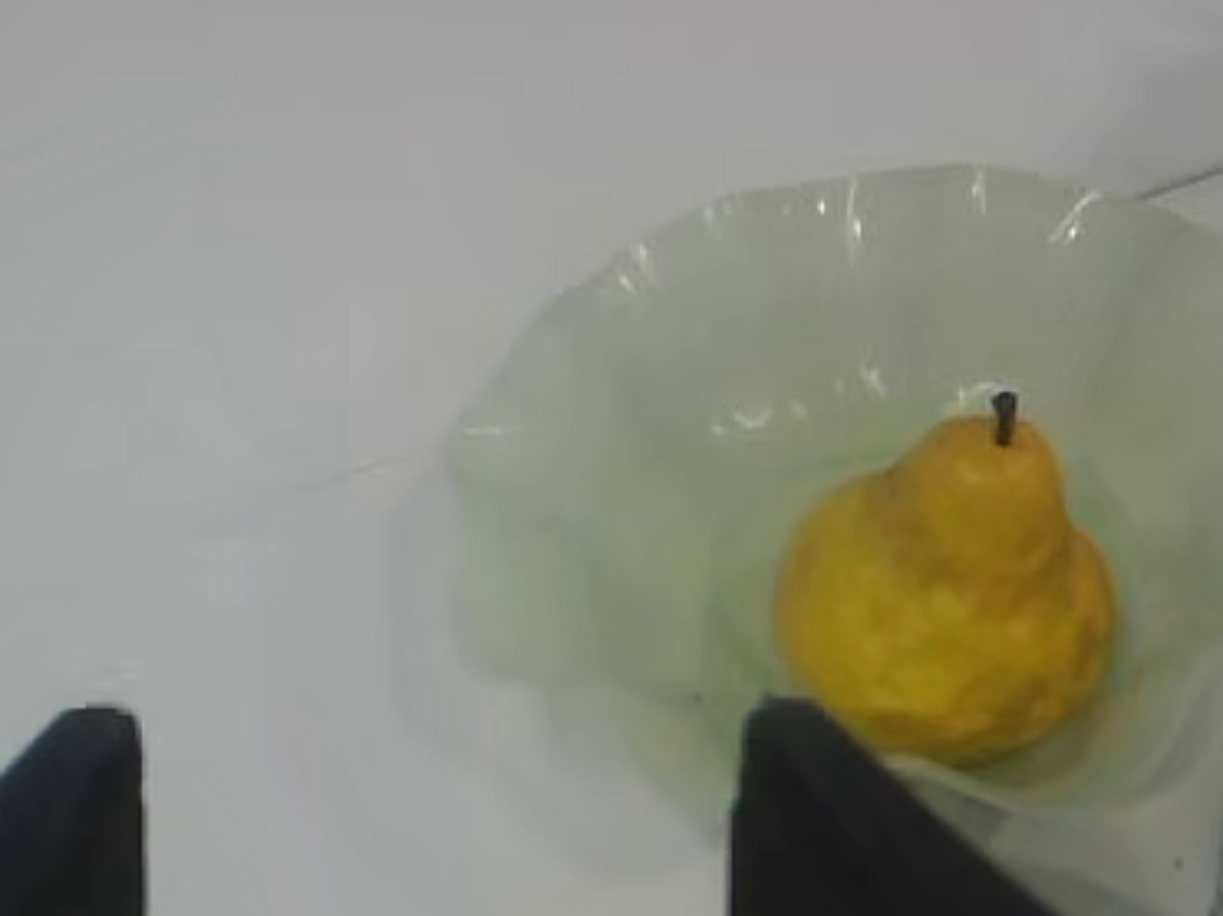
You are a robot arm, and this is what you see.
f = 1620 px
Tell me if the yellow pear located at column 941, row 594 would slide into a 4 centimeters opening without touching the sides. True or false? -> false
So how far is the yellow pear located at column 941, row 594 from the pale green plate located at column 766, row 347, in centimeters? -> ~14.2 centimeters
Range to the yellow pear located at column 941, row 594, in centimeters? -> ~35.2 centimeters
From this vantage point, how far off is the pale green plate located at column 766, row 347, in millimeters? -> ~481 millimeters
